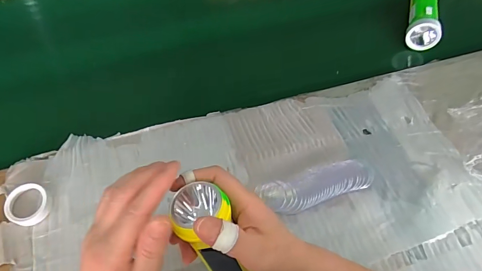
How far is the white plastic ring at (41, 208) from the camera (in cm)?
42.3
